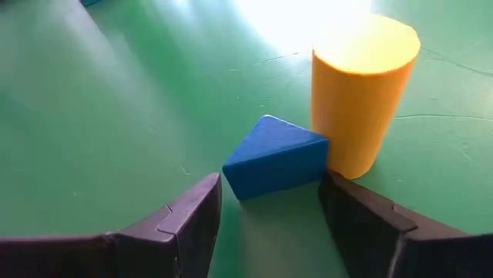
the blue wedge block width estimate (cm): 4
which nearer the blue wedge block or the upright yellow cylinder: upright yellow cylinder
